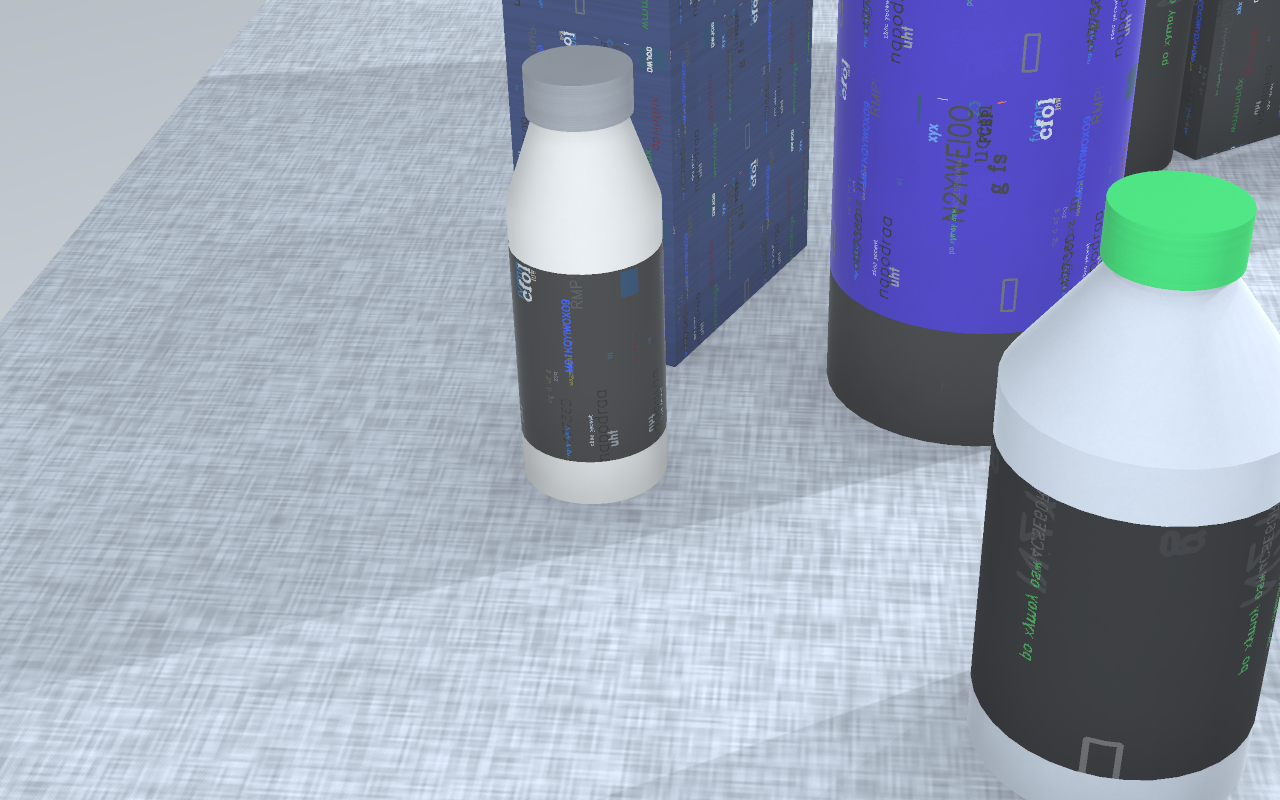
[request] Find the distance between the point at (x=853, y=226) and the bottle at (x=587, y=282). No need to be exact.
[reply] 9 cm
[request] What's the as-the-crow-flies distance from the point at (x=1068, y=509) to the point at (x=1128, y=646)? No need to be exact.
[reply] 4 cm
[request] The point at (x=853, y=226) closer than the point at (x=154, y=0)?
[reply] Yes
[request] What distance separates the bottle at (x=587, y=282) from the camera? No need to be exact.
[reply] 50 cm
[request] Which is more close to camera, the point at (x=667, y=76) or the point at (x=1128, y=646)?
[reply] The point at (x=1128, y=646)
[request] how far apart the point at (x=154, y=0) and the point at (x=539, y=299)
No need to be exact.
[reply] 284 cm
